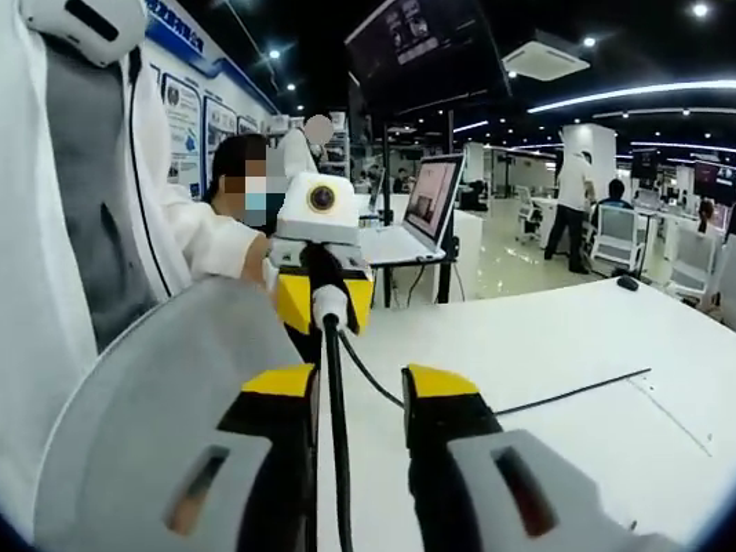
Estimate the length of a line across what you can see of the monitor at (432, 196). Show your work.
True size ~ 22.3 cm
Opposite edges: (421, 233), (446, 156)
Apparent size = sqrt((446 - 421)**2 + (233 - 156)**2) = 81 px
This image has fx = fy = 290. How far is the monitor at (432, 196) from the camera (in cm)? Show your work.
Distance from the camera = focal length * true size / apparent size = 290 * 22.3 / 81 = 79.8 cm
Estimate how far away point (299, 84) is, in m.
4.508
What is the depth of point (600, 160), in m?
4.276
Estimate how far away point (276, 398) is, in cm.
8.0
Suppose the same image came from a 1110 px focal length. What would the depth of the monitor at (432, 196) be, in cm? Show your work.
Distance from the camera = focal length * true size / apparent size = 1110 * 22.3 / 81 = 305.6 cm
